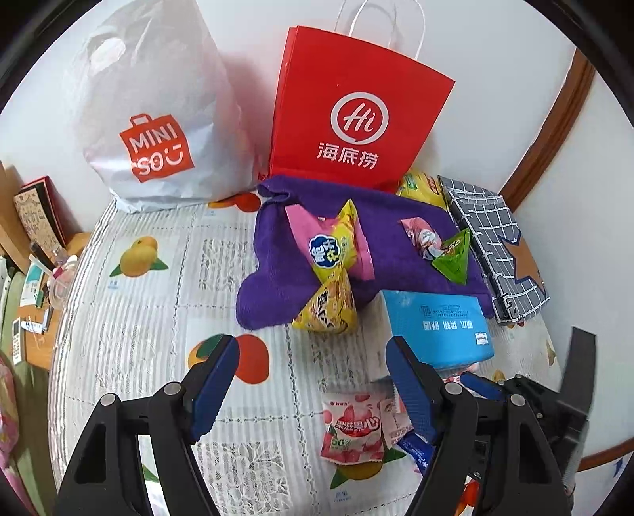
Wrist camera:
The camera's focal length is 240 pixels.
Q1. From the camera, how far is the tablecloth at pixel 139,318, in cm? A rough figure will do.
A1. roughly 22 centimetres

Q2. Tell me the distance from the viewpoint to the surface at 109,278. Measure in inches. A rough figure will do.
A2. roughly 9 inches

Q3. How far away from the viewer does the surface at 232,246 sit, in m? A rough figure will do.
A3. roughly 0.30 metres

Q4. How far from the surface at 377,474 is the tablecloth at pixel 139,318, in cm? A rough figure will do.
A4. roughly 30 centimetres

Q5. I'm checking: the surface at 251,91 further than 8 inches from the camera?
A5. yep

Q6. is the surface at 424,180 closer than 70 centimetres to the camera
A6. yep

